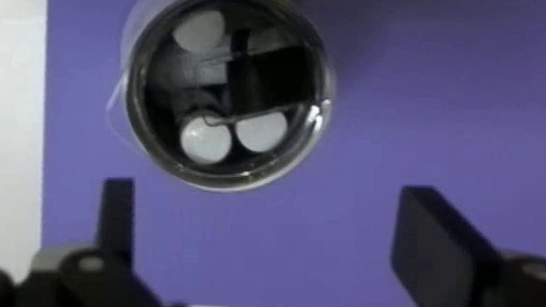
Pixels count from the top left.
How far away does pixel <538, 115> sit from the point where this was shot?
435 mm
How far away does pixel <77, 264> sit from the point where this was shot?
118 mm
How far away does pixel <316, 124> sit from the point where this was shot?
302 mm
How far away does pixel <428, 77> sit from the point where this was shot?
414 mm
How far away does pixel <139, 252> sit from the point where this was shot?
414 mm
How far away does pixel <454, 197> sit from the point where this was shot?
443 mm
